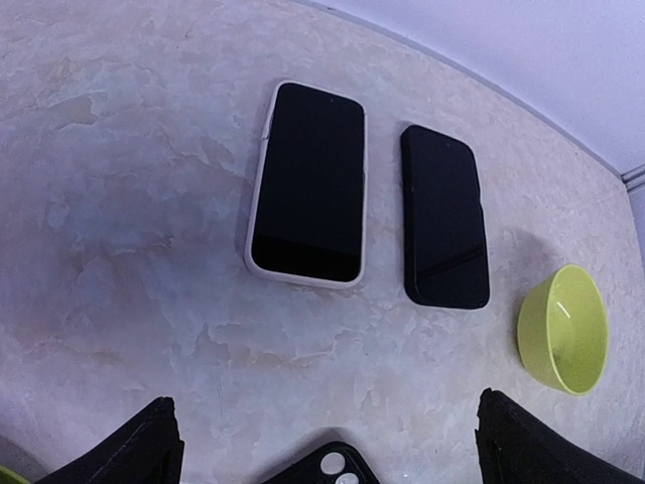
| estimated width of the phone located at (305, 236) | 7.4 cm |
